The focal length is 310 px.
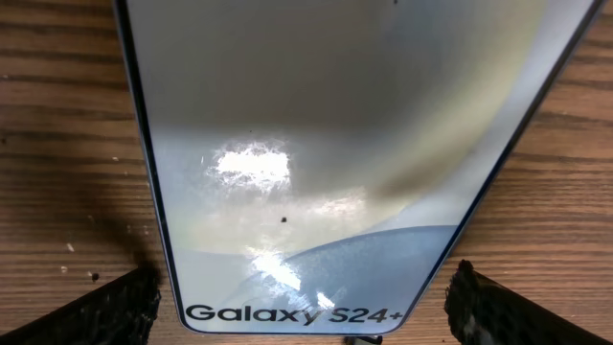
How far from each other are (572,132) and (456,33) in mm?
43

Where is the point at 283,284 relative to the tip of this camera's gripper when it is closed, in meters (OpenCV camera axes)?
(-0.006, 0.001, 0.001)

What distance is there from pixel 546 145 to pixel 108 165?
0.102 meters

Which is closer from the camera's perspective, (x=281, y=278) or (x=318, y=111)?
(x=318, y=111)

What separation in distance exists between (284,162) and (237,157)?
10 millimetres

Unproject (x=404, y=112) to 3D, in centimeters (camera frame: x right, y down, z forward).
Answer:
(2.0, -1.2, 6.3)

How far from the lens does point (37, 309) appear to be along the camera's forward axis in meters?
0.099

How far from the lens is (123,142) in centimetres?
6.5

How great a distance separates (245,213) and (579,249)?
4.27 inches

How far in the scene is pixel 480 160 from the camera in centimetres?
7.3

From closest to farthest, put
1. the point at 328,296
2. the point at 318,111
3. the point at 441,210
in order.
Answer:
the point at 318,111, the point at 441,210, the point at 328,296

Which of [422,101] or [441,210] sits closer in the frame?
[422,101]

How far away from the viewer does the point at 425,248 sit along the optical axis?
0.091 m

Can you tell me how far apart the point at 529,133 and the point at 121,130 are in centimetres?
9.0

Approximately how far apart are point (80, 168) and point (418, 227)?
8.4cm

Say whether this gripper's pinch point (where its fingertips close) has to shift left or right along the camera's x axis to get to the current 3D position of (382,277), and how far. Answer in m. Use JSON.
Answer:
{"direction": "right", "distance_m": 0.025}

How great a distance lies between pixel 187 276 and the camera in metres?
0.091

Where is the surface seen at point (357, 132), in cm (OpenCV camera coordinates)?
(1.1, -0.8, 6.5)

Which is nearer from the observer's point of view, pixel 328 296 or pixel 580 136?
pixel 580 136

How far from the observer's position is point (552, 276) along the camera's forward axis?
0.109 m

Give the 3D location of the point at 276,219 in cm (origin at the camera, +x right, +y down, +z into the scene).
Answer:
(-0.8, 1.2, 7.9)

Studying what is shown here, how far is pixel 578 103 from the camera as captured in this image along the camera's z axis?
0.068 meters

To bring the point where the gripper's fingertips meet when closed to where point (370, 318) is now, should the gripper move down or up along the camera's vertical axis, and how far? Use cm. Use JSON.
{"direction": "down", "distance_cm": 1.9}

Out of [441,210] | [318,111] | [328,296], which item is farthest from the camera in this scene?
[328,296]

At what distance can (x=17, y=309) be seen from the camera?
3.85 inches

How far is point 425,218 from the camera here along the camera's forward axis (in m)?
0.083

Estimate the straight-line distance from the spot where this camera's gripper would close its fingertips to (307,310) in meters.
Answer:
0.016
